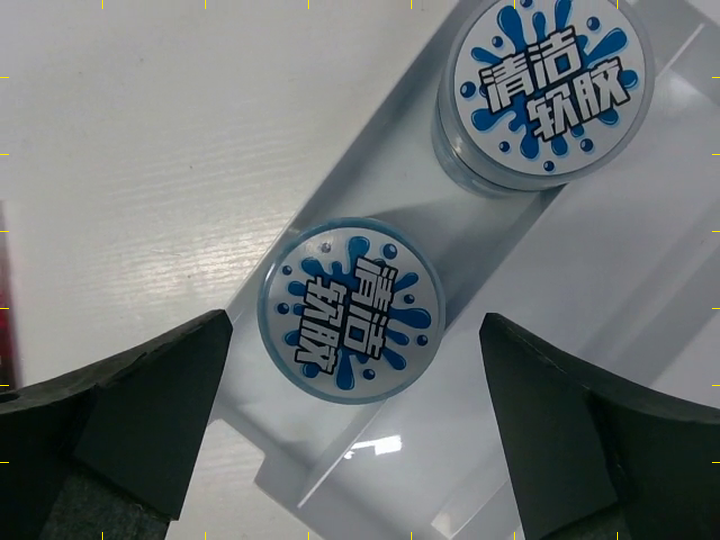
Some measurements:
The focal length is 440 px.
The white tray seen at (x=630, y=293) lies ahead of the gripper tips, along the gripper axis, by 0.044 metres.
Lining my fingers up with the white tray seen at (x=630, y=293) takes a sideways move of 0.129 metres right.
